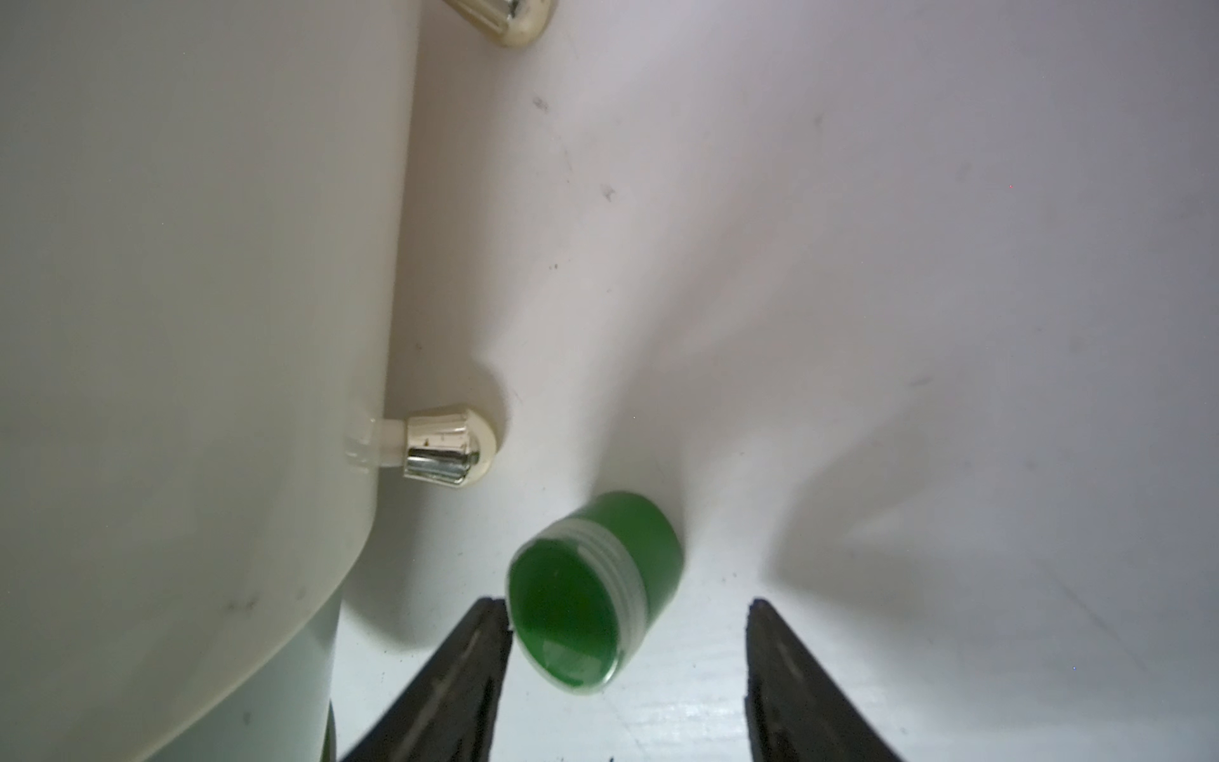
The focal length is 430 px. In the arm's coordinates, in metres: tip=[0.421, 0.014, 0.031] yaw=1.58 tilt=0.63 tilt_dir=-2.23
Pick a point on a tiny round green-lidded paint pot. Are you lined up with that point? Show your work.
Tiny round green-lidded paint pot: pixel (594, 575)
Spot straight below the gripper: (616, 621)
Offset right in the image ≈ -0.002 m
Offset up in the image ≈ 0.012 m
Image right, in the arm's axes = (cos(yaw), sin(yaw)) = (cos(1.58), sin(1.58)) = (-0.009, 1.000)
Image up, in the arm's axes = (-sin(yaw), cos(yaw)) = (-1.000, -0.009)
Move = offset right × image right + offset up × image up = -0.002 × (-0.009, 1.000) + 0.012 × (-1.000, -0.009) = (-0.012, -0.002) m
Goal = tip + move = (0.421, 0.014) + (-0.012, -0.002) = (0.409, 0.012) m
Distance to move = √((-0.012)² + (-0.002)²) = 0.012 m
Lined up (within 0.02 m)? 0.012 < 0.02, so yes
